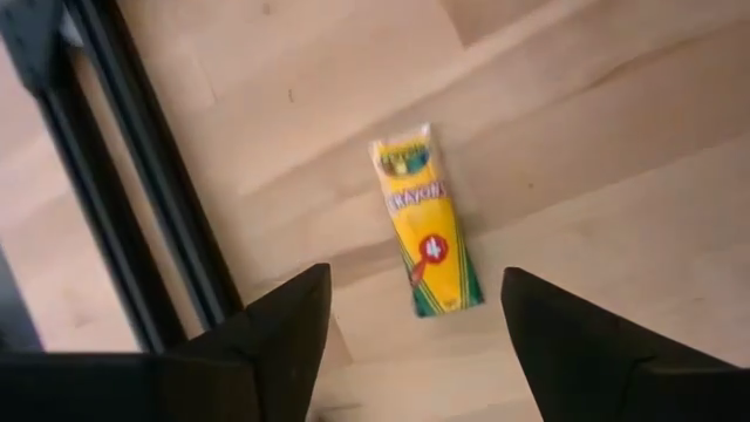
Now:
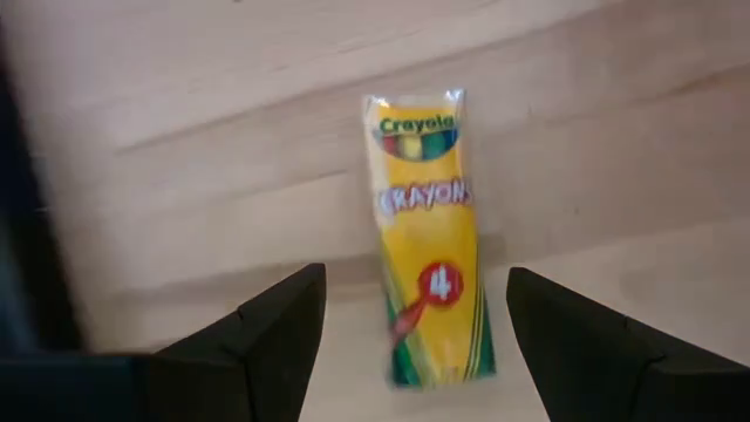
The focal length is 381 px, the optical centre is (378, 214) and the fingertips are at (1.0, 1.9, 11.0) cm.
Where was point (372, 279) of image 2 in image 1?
[398, 253]
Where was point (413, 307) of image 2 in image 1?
[417, 266]
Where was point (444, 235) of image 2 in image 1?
[430, 218]
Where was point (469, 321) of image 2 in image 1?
[456, 269]
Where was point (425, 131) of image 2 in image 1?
[407, 158]
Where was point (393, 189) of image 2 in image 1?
[394, 196]
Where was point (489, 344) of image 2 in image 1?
[475, 282]
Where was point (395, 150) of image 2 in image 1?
[392, 172]
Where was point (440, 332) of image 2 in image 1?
[438, 279]
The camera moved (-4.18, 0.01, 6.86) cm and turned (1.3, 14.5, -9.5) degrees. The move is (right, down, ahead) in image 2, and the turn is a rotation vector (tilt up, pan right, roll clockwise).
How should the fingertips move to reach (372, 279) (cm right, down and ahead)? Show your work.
In image 1: (398, 253)
Lens distortion: small
Corrected for the turn = (398, 253) rotated by (-1.3, -14.5, 9.5) degrees = (293, 257)
Shift in x = 293 - 372 = -79 px
Pixels from centre = 293 - 378 = -85 px
Depth = (focal length * move right - pixels from centre * move ahead) / shift = (381 * (-4.18) - (-85) * 6.86) / (-79) = (-1592.58 - (-583.1)) / (-79) = -1009.48 / (-79) = 12.8 cm
Right of the camera = (x - centre x) * depth / focal length = (372 - 378) * 12.8 / 381 = -0.2 cm
Down from the camera = (y - centre y) * depth / focal length = (279 - 214) * 12.8 / 381 = 2.2 cm
Offset = (right, down, depth) - fingertips = (-0.2, 2.2, 12.8) - (1.0, 1.9, 11.0) = (-1.2, 0.3, 1.8) cm
Between the fingers? no
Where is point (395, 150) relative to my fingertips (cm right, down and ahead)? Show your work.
In image 1: (392, 172)
Lens distortion: small
Corrected for the turn = (392, 172) rotated by (-1.3, -14.5, 9.5) degrees = (301, 175)
Shift in x = 301 - 395 = -94 px
Pixels from centre = 301 - 378 = -77 px
Depth = (focal length * move right - pixels from centre * move ahead) / shift = (381 * (-4.18) - (-77) * 6.86) / (-94) = (-1592.58 - (-528.22)) / (-94) = -1064.36 / (-94) = 11.3 cm
Right of the camera = (x - centre x) * depth / focal length = (395 - 378) * 11.3 / 381 = 0.5 cm
Down from the camera = (y - centre y) * depth / focal length = (150 - 214) * 11.3 / 381 = -1.9 cm
Offset = (right, down, depth) - fingertips = (0.5, -1.9, 11.3) - (1.0, 1.9, 11.0) = (-0.5, -3.8, 0.3) cm
Between the fingers? no
